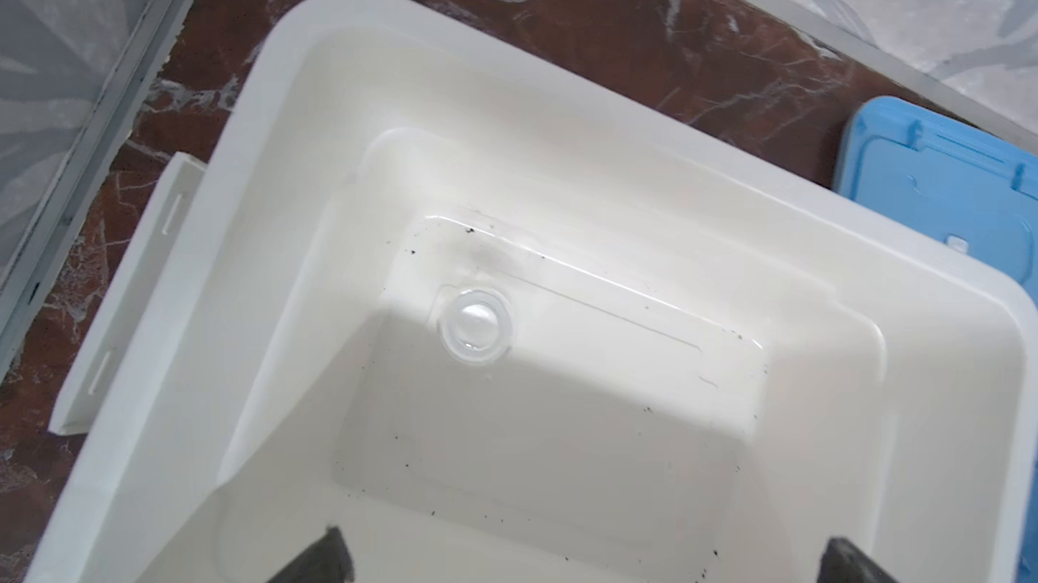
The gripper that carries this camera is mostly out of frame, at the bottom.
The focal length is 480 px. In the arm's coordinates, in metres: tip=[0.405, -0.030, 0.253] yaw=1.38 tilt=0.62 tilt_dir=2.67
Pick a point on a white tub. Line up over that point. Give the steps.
White tub: at (767, 379)
Spot straight below the gripper: (505, 421)
Error right in the image ≈ 0.194 m
Error up in the image ≈ 0.024 m
Image right, in the arm's axes = (cos(yaw), sin(yaw)) = (cos(1.38), sin(1.38)) = (0.190, 0.982)
Image up, in the arm's axes = (-sin(yaw), cos(yaw)) = (-0.982, 0.190)
Move = error right * image right + error up * image up = 0.194 * (0.190, 0.982) + 0.024 * (-0.982, 0.190) = (0.013, 0.195) m
Target = tip + move = (0.405, -0.030) + (0.013, 0.195) = (0.418, 0.165) m
Length of the move = sqrt(0.013^2 + 0.195^2) = 0.195 m
Lined up before moving (within 0.02 m)? 0.195 >= 0.02, so no
